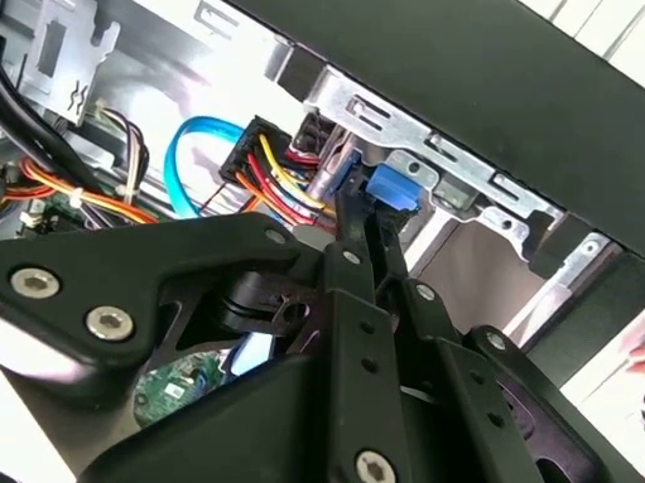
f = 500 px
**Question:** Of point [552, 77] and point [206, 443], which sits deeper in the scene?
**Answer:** point [552, 77]

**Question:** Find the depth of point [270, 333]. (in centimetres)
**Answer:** 11

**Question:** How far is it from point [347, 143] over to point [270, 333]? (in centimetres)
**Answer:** 8

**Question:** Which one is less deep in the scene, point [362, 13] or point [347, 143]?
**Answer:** point [362, 13]

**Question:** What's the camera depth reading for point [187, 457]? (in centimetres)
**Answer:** 6

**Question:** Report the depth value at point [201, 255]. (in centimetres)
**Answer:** 9

